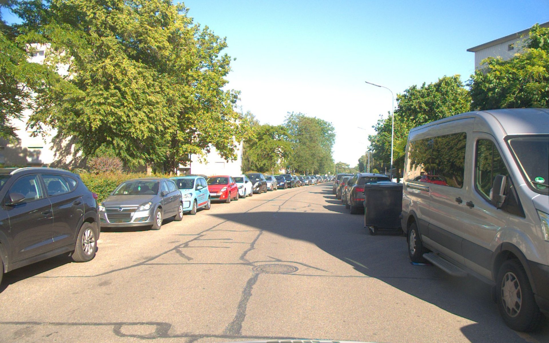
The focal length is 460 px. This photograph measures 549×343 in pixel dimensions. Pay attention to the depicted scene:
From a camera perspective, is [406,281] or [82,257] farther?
[82,257]

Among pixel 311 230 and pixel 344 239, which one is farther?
pixel 311 230

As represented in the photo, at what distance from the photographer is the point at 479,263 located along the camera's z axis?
5.76 m

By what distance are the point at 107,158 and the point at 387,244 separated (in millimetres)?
26146

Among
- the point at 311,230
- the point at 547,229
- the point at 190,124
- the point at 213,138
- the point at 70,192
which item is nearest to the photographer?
the point at 547,229

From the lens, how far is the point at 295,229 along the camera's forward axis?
13184 mm

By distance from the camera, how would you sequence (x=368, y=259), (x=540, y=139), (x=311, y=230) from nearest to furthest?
(x=540, y=139) → (x=368, y=259) → (x=311, y=230)

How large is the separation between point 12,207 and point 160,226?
23.4ft

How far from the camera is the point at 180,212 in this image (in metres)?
15.8

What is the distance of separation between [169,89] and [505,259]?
36.5m

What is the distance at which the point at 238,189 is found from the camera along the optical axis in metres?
28.1

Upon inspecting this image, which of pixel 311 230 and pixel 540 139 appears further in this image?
pixel 311 230

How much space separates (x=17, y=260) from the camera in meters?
6.39

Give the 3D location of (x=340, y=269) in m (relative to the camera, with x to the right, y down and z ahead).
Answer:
(1.02, 1.58, 7.58)

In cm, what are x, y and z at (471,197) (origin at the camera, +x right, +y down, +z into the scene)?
(245, 34, 587)

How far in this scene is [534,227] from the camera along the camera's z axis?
4.54m

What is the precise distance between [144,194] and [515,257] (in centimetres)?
1089

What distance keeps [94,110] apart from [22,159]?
15837 mm

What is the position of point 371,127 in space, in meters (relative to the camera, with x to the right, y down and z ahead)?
(13.97, -5.94, 69.45)

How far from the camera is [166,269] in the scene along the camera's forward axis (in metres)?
7.64

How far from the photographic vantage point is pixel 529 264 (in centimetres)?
456

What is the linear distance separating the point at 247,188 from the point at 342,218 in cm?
1513

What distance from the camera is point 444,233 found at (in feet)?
22.7
